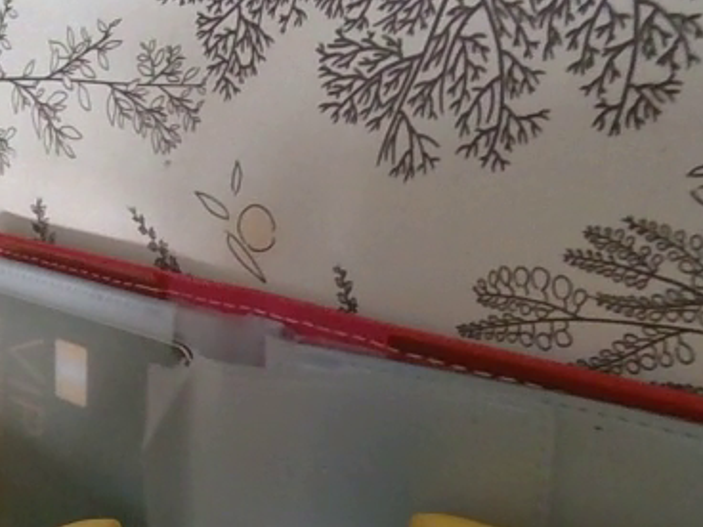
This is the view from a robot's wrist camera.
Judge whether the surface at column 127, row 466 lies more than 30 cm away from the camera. No
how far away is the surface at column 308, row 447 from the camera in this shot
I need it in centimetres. ~10.9 cm
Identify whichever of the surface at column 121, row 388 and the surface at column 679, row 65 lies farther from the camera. The surface at column 121, row 388
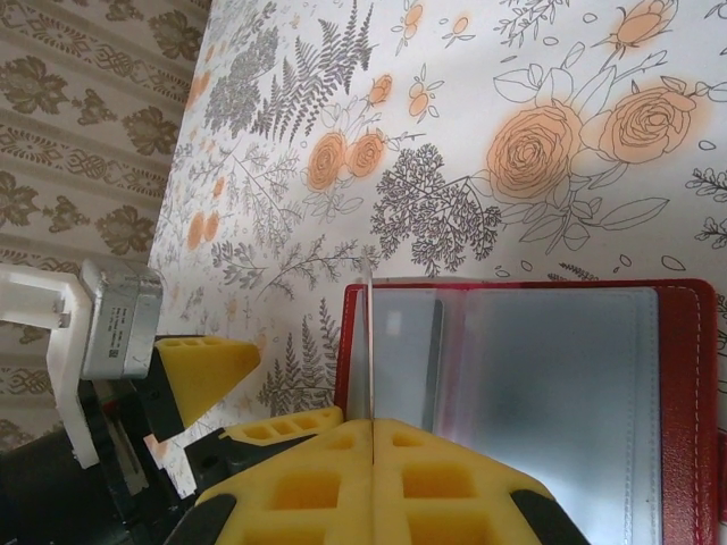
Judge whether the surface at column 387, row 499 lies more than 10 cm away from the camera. No
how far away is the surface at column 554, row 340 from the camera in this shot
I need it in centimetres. ~15.1 cm
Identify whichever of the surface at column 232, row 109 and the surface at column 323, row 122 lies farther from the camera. The surface at column 232, row 109
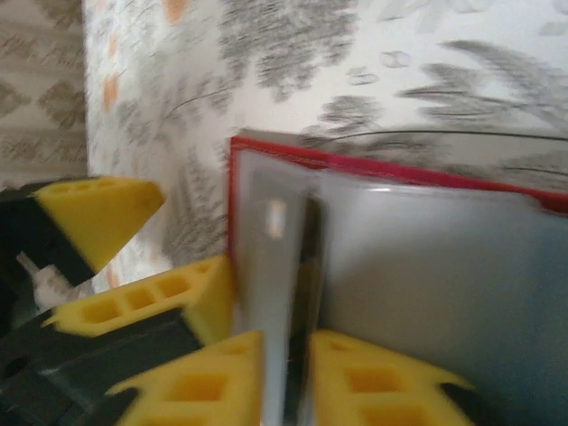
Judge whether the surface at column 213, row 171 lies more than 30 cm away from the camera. No
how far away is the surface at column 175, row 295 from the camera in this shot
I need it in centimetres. ~12.0 cm
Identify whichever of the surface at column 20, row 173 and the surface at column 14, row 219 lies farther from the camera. The surface at column 20, row 173
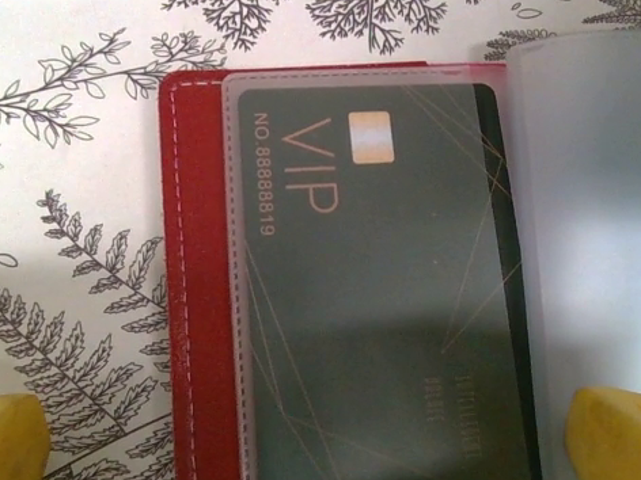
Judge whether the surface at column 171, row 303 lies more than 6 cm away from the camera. Yes
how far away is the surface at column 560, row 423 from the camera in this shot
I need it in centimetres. ~9.9 cm
